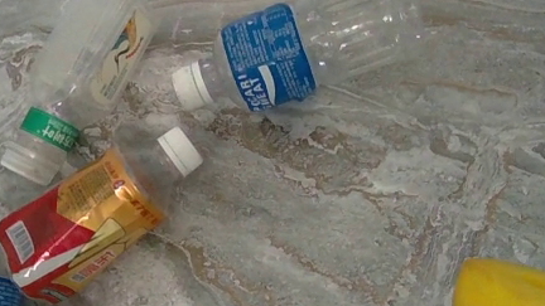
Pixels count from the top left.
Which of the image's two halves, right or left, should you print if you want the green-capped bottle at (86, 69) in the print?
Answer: left
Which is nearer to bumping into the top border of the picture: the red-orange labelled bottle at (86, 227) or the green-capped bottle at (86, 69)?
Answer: the green-capped bottle
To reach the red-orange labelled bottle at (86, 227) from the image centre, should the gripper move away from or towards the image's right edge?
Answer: away from
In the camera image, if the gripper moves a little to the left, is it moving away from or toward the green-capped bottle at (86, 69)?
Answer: toward
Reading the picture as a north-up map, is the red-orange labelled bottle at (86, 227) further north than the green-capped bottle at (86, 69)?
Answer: no
